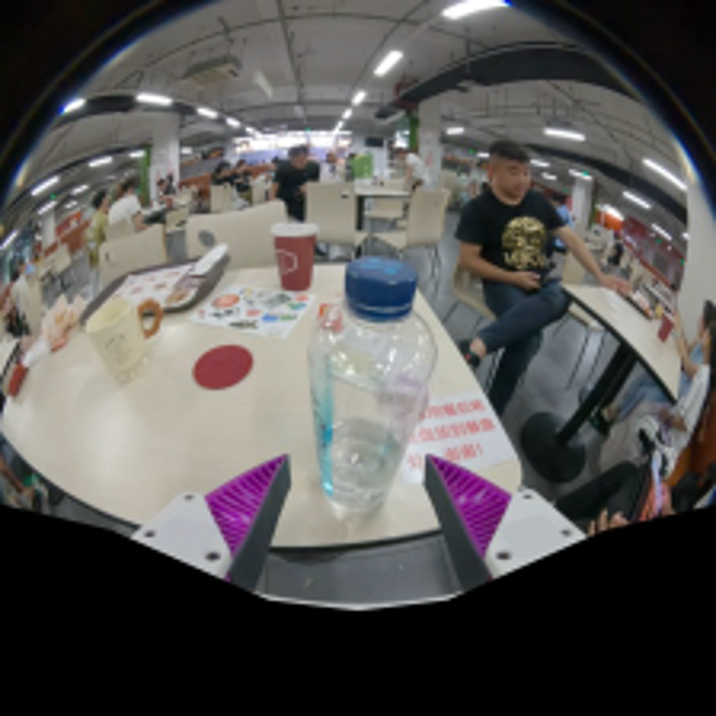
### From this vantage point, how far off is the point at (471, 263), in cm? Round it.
112 cm

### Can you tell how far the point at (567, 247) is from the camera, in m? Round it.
0.97 m

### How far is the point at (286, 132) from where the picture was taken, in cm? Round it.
509 cm

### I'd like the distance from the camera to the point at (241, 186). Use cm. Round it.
313 cm

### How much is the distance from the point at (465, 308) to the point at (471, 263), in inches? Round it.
42 in

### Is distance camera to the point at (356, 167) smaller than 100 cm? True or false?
False

